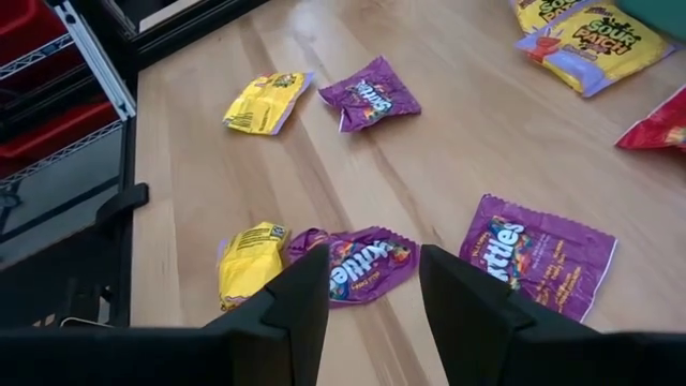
If the red candy packet near (658,132) and the small yellow packet near (251,264) were packed into a tray keeping their left-to-right order from the photo, which end would the red candy packet near (658,132) go in, left or right?
right
Turned upside down, would this picture show the red candy packet near (658,132) on the gripper's left?
yes
Is the purple packet near (539,251)'s pixel x-coordinate less than half the image width?
no
With the picture turned half a revolution, where would the purple packet near (539,251) lie relative to the gripper, right or left?
left
Suppose a hand presses on the camera-view right side of the small yellow packet near (251,264) and shoves it sideways; will the small yellow packet near (251,264) go toward the gripper or away from the gripper?
away from the gripper
